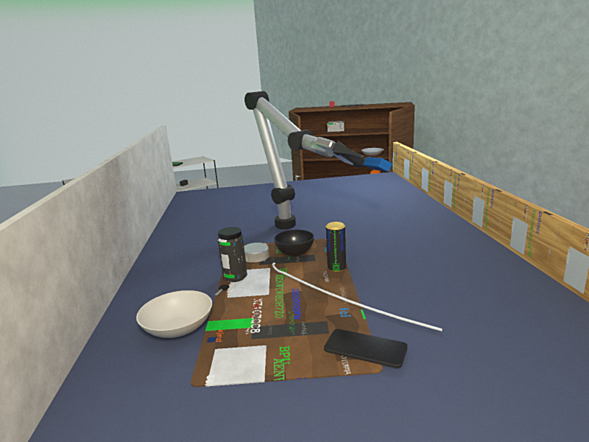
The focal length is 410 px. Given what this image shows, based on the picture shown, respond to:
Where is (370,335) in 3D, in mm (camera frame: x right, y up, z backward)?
(160, -240, -868)

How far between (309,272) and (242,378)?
0.44 metres

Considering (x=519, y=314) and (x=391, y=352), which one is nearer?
(x=391, y=352)

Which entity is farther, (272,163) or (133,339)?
(272,163)

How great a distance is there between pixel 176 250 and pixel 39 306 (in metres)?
0.65

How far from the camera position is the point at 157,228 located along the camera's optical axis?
161.1 centimetres

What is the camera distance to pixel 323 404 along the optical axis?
71.4cm

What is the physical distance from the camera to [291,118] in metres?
2.77

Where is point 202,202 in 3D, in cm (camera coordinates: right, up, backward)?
(-42.1, 8.3, -190.0)

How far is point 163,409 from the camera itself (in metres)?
0.73

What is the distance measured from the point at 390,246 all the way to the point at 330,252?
263mm

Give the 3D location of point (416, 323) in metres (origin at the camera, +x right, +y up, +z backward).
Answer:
(0.267, -0.225, -0.906)

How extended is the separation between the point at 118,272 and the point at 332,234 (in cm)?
61.4

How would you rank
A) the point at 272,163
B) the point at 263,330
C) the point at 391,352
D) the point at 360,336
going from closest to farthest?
1. the point at 391,352
2. the point at 360,336
3. the point at 263,330
4. the point at 272,163

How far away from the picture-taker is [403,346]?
2.714ft

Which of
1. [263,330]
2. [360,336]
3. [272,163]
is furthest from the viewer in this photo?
[272,163]

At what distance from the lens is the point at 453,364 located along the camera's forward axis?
0.79 metres

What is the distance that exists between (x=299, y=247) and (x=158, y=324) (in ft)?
1.50

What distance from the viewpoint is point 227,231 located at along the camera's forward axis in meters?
1.12

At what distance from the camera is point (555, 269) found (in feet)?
3.44

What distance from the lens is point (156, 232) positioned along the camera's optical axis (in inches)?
61.91

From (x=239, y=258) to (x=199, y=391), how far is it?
0.42 meters
